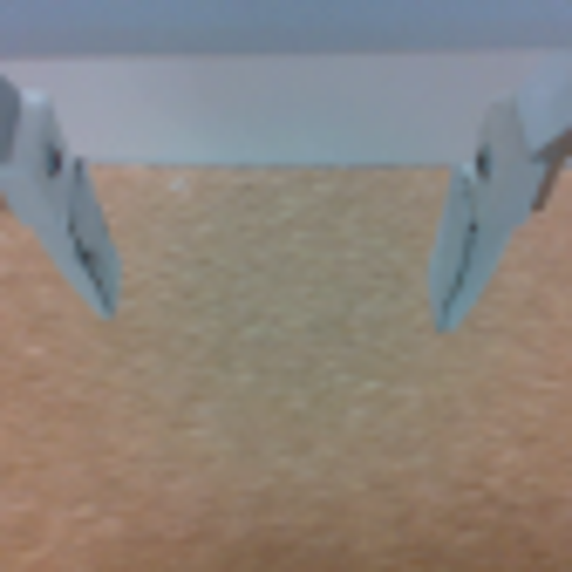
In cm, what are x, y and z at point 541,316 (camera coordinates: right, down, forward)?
(14.1, 1.7, 40.8)

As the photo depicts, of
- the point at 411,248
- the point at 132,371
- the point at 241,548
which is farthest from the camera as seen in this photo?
the point at 411,248

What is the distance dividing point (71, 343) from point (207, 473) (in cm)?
10.6

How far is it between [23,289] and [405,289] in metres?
0.22

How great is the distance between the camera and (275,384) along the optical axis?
365 mm

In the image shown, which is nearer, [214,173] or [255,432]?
[255,432]

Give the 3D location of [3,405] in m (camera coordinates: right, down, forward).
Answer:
(-0.140, 0.057, 0.348)

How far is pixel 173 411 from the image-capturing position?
35.0 cm

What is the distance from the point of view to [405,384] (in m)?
0.37

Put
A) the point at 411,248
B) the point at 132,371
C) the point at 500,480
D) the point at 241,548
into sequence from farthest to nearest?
the point at 411,248, the point at 132,371, the point at 500,480, the point at 241,548

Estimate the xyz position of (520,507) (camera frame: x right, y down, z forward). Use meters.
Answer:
(0.102, 0.099, 0.325)

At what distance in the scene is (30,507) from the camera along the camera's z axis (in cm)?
31.3

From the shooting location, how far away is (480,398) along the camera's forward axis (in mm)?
366

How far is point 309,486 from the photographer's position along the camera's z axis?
1.068 feet

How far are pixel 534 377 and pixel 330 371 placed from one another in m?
0.11

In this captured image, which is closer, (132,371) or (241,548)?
(241,548)

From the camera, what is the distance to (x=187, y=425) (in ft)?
1.13

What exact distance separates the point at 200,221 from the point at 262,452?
0.556ft

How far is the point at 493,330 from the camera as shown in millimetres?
399

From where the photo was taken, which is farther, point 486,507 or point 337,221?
point 337,221

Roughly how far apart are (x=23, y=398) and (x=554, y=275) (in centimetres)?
30.5

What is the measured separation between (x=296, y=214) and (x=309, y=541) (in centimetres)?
21.6

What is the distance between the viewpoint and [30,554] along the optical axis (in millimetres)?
299
